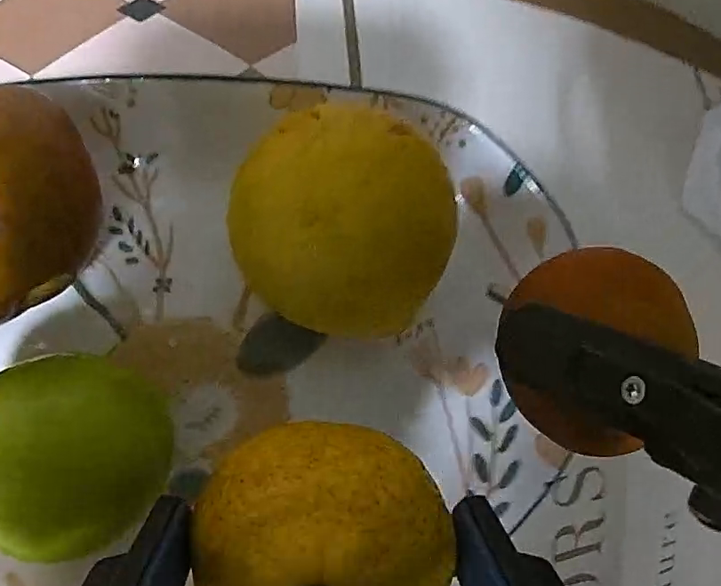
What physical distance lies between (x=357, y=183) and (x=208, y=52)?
0.358 feet

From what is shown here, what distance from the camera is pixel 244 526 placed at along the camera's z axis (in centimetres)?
8.8

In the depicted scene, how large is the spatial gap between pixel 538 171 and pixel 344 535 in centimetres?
18.6

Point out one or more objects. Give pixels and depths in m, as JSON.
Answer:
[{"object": "plate", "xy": [536, 202], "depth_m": 0.187}]

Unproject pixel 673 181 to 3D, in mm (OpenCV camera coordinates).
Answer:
(166, -63, 253)

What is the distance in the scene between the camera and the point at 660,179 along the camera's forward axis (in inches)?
9.84

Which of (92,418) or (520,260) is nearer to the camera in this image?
(92,418)

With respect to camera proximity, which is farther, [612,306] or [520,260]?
[520,260]

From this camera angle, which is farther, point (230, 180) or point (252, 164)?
point (230, 180)

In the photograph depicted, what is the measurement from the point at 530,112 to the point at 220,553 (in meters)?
0.216

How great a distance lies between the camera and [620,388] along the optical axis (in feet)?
0.307

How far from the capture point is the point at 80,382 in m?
0.114

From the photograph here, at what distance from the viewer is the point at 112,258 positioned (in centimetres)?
16.2

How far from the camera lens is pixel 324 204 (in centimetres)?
12.4

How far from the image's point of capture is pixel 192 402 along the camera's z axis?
0.162 metres

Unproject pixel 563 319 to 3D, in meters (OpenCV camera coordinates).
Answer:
(0.044, 0.005, 0.113)

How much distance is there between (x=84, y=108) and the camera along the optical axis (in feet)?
0.494

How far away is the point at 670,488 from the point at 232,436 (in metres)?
0.210
